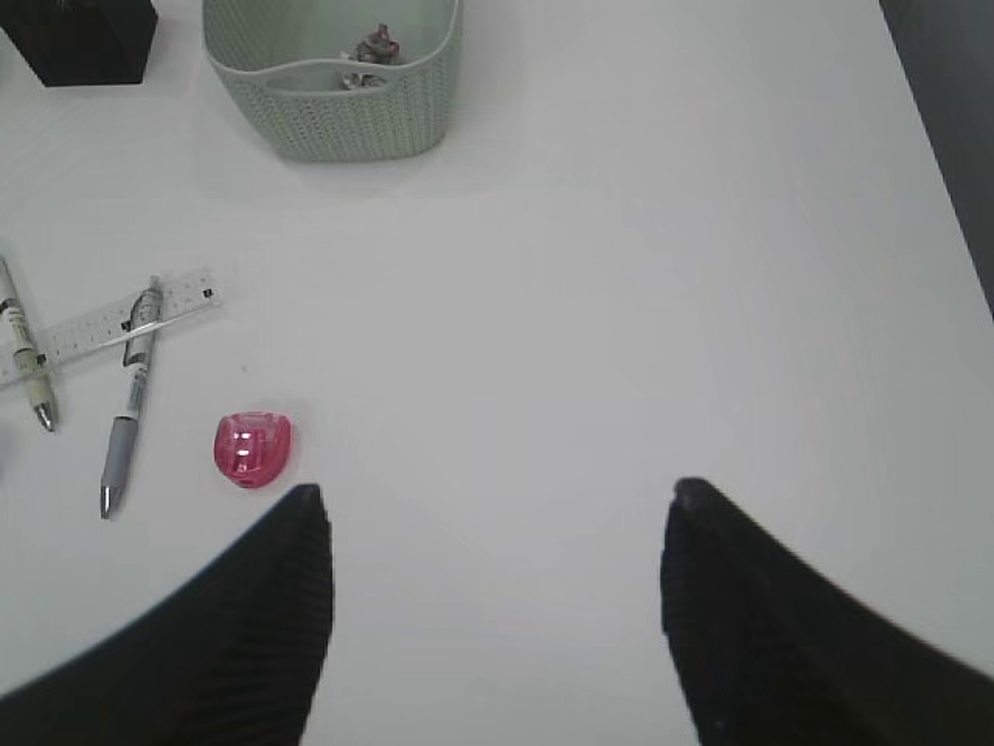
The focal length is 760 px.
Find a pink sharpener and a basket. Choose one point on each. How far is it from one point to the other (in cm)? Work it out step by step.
Pink sharpener: pixel (250, 449), depth ≈ 41.1 cm
Basket: pixel (336, 115), depth ≈ 46.4 cm
Gap across the image ≈ 19.8 cm
Depth gap = 46.4 − 41.1 = 5.3 cm
Straight-line distance = √(gap across the image² + depth gap²) = √(19.8² + 5.3²) = 20.5 cm
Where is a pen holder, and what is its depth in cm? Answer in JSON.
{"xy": [78, 41], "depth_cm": 52.3}
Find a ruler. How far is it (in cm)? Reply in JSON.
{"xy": [93, 328], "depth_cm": 46.1}
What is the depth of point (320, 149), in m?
0.500
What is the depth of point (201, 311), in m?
0.470
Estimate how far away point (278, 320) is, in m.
0.468
